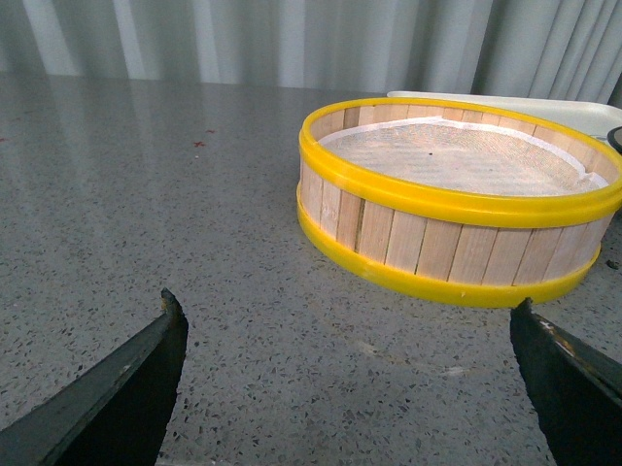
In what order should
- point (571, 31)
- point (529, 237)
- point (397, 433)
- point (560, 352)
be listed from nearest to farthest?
point (560, 352)
point (397, 433)
point (529, 237)
point (571, 31)

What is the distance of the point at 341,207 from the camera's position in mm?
226

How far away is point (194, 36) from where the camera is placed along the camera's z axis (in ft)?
2.27

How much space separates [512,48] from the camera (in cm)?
66.6

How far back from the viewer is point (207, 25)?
667mm

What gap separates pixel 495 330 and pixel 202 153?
0.32 meters

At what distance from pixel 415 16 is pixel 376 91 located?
0.14 meters

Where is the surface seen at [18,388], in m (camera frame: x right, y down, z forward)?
(-0.122, 0.063, 0.161)

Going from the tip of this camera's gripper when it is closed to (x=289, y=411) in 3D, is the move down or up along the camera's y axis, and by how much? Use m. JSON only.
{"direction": "down", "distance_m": 0.049}

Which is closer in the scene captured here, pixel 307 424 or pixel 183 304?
pixel 307 424

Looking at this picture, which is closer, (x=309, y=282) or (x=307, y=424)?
(x=307, y=424)

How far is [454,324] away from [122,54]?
2.504 ft

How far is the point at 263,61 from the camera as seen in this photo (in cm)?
72.2

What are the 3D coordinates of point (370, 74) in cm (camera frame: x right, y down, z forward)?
(11.1, -30.3, 71.2)

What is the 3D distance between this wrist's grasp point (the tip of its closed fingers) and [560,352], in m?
0.05

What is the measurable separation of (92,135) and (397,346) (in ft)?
1.39

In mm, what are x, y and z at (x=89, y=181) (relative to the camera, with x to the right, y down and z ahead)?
(-193, -50, 337)

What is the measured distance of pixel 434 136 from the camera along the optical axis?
0.37m

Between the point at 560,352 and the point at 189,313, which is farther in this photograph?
the point at 189,313

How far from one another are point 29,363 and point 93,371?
13.4 centimetres

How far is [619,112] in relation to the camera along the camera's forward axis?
2.135 feet

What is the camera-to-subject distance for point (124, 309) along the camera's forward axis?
0.667 feet

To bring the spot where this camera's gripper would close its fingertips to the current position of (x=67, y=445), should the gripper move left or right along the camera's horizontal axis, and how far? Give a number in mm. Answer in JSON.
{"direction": "left", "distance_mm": 46}

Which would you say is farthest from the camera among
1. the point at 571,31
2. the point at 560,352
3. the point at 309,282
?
the point at 571,31

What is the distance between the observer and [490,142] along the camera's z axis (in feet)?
1.17

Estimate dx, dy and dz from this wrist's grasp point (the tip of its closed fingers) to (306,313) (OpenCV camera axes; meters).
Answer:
(-0.011, 0.018, 0.106)

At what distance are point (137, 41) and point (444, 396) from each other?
0.75m
